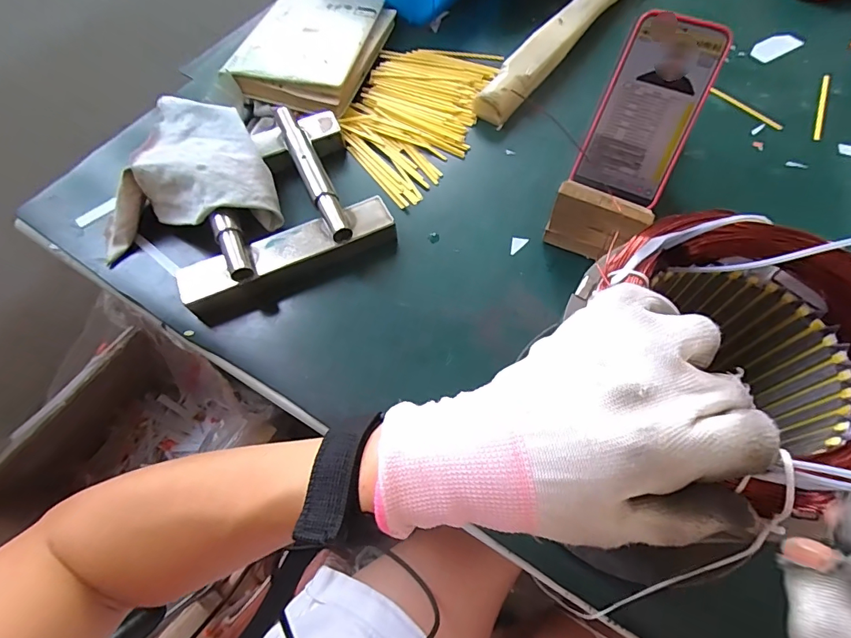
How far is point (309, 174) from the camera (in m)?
0.429
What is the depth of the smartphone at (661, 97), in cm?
40.7
